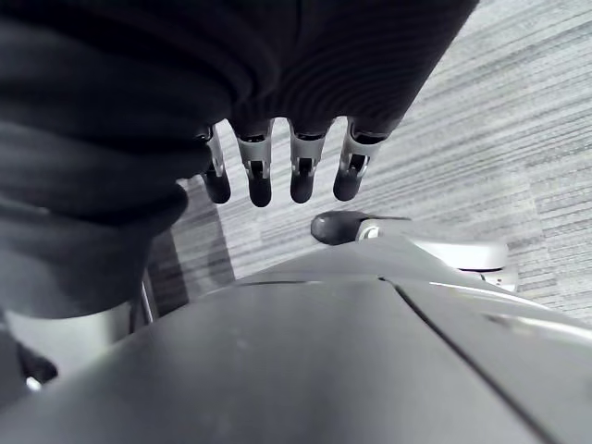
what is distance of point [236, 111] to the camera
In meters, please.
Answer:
0.077 meters.
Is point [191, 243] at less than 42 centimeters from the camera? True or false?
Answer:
False.
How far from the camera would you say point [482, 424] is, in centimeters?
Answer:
5.9 centimeters.
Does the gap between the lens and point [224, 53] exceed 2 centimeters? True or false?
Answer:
True.
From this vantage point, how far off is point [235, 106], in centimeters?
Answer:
6.8 centimeters.
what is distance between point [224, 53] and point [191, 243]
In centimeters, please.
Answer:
66.2 centimeters.
